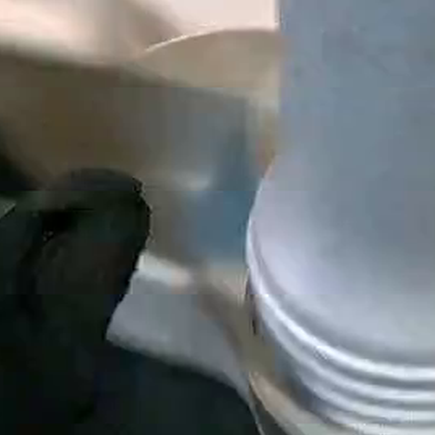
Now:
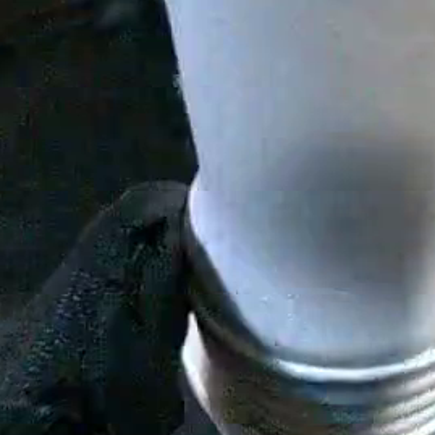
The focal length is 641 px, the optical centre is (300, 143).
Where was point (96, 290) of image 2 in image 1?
on the gripper
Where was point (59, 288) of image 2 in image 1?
on the gripper
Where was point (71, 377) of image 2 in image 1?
on the gripper
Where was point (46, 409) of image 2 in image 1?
on the gripper
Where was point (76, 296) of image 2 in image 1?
on the gripper
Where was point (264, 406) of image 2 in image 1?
on the gripper
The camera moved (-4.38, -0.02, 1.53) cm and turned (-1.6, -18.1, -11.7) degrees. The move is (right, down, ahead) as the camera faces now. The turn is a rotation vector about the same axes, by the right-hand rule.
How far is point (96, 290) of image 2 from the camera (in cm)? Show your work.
Match in image 1: it moves with the camera, so can't triangulate
Estimated depth ≈ 6.7 cm
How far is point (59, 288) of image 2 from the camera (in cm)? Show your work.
Match in image 1: it moves with the camera, so can't triangulate
Estimated depth ≈ 6.8 cm
